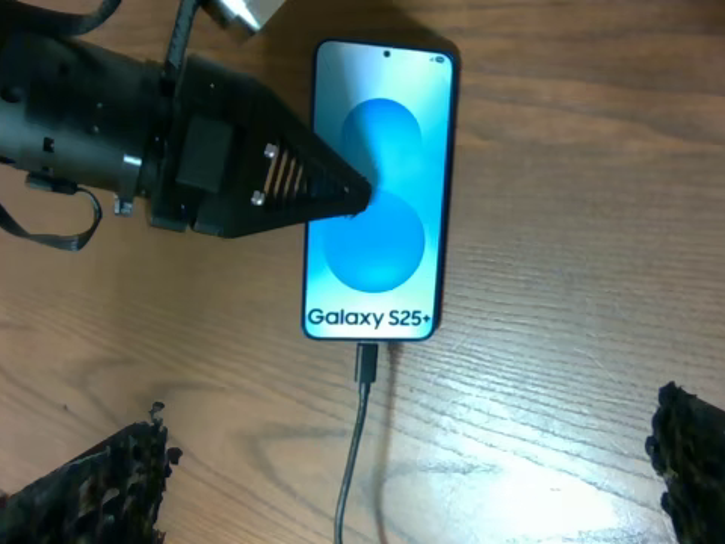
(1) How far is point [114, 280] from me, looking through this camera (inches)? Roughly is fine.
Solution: 16 inches
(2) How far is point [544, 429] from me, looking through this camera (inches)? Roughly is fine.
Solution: 10 inches
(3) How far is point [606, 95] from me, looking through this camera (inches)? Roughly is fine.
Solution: 9 inches
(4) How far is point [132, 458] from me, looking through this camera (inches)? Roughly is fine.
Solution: 3 inches
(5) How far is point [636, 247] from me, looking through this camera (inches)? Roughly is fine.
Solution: 9 inches
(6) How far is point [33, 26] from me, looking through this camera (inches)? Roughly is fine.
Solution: 7 inches
